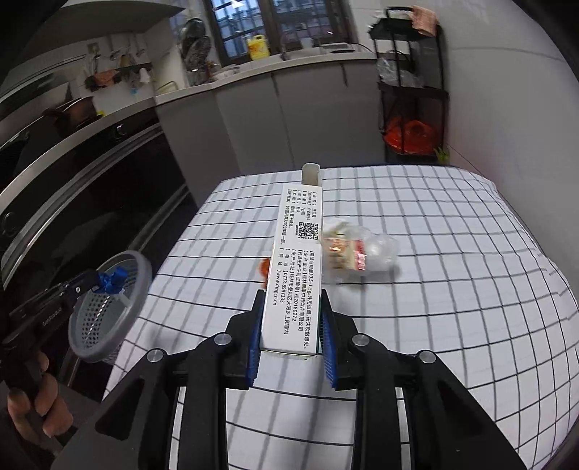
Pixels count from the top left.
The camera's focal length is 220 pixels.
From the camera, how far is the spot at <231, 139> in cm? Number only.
119.0
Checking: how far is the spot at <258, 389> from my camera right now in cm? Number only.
19.3
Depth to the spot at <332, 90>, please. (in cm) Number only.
90.2
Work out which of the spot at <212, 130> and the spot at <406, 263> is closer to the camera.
spot at <406, 263>
